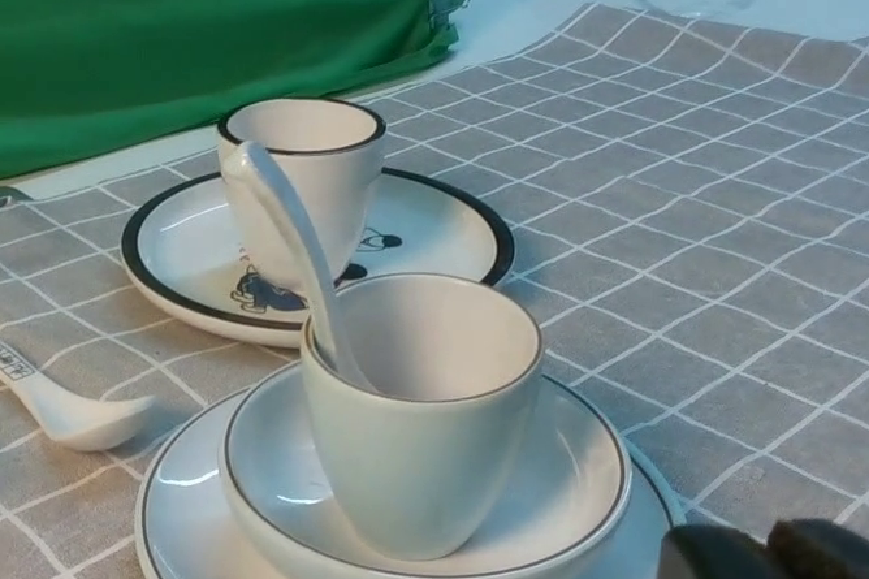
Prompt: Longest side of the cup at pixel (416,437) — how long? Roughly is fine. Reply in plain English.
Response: The longest measurement of the cup at pixel (416,437) is around 94 millimetres.

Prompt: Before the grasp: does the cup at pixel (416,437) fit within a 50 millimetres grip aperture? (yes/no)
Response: No.

